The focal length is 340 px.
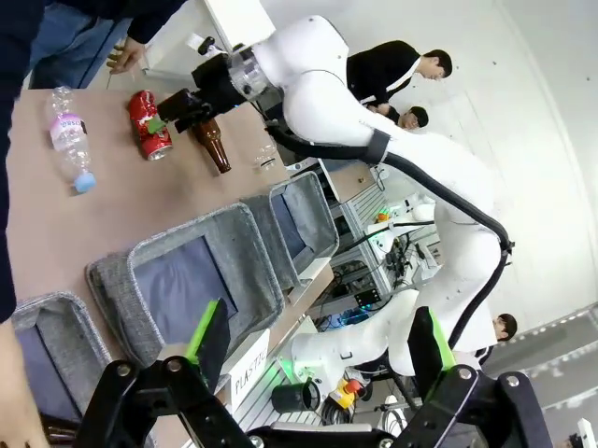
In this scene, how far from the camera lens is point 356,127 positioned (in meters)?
0.438

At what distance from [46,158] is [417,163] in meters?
0.569

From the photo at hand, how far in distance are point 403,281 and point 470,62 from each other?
8.590ft

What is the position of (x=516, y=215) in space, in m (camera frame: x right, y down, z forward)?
(2.335, -0.292, 3.241)

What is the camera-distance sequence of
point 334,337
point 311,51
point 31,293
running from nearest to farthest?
point 31,293
point 311,51
point 334,337

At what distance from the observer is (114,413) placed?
73mm

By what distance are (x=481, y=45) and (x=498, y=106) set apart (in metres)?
0.724

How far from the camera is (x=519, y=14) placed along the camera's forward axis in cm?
253.8

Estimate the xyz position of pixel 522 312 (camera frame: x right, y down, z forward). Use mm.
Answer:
(2649, 865, 3474)

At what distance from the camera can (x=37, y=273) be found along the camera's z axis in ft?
1.126

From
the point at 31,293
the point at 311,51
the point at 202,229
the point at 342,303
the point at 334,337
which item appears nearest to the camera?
the point at 31,293

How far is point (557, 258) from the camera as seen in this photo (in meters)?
3.130

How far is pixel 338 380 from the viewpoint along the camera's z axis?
3.131 ft

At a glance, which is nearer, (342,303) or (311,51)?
(311,51)

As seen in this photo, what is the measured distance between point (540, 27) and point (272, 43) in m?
3.755

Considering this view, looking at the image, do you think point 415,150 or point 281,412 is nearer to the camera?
point 415,150

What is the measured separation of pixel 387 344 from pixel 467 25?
369.1 centimetres

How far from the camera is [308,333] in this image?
98.3 cm

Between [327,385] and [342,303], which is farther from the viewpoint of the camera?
[342,303]

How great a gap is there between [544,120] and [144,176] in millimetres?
3849

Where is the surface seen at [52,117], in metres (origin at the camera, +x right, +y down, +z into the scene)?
(-0.405, -0.199, 0.405)

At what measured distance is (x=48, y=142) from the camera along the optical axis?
1.372ft

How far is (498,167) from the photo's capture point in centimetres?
320.6
